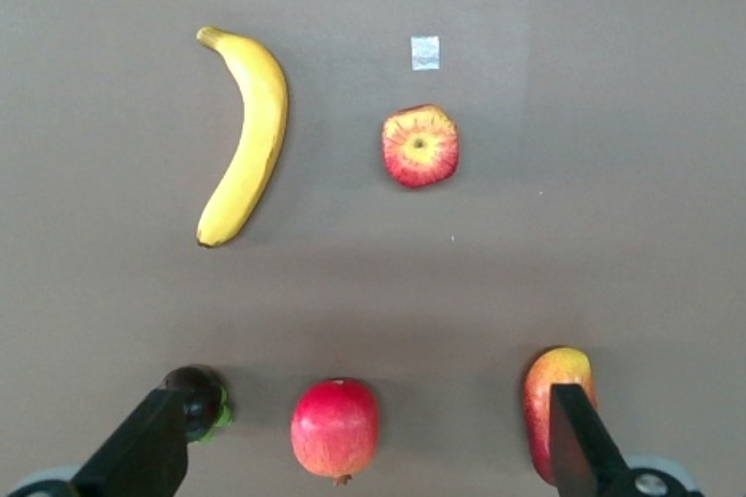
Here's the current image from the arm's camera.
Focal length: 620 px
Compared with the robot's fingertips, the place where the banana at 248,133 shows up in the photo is higher.
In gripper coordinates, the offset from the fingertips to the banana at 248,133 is 128 mm to the left, 59 mm up and 367 mm forward.
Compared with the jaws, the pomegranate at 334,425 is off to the left.
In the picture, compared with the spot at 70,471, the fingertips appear higher.
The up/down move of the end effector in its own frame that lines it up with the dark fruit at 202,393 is 164 mm down.
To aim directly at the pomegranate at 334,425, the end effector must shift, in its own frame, down.
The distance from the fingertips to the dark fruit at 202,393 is 424 mm.
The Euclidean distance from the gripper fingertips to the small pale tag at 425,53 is 422 mm.
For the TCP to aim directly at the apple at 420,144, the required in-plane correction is 18 mm to the right and 50 mm up.
